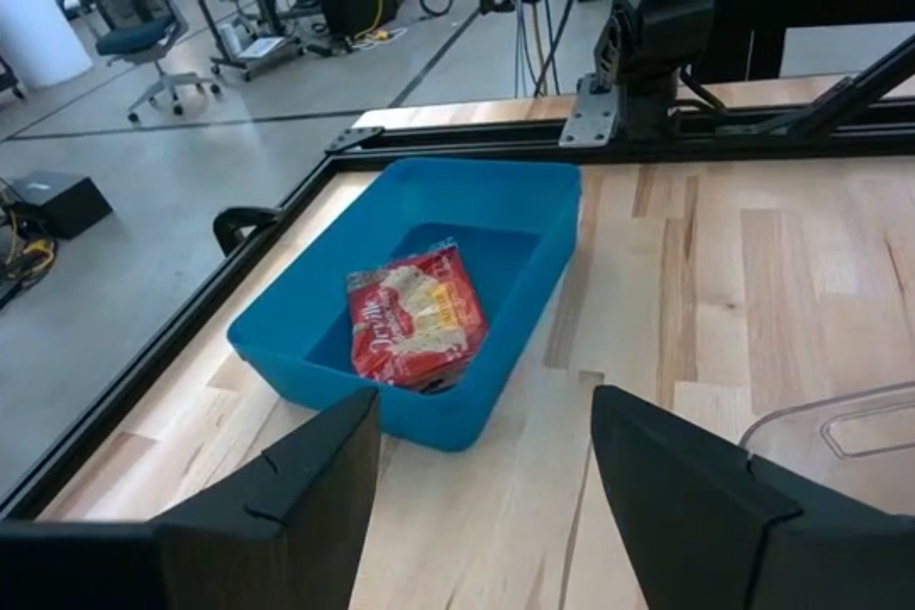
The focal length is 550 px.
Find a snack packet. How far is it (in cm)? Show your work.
Pixel: (409, 322)
Opposite edges: (352, 348), (478, 304)
Span in pixels = sqrt((478 - 352)^2 + (348 - 304)^2) = 133 px
True span ≈ 10.0 cm
Distance = focal length * true span / span in pixels = 550 * 10.0 / 133 = 41.4 cm
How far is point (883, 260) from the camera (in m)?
0.39
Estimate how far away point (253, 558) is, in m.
0.05
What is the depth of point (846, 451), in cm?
29.3
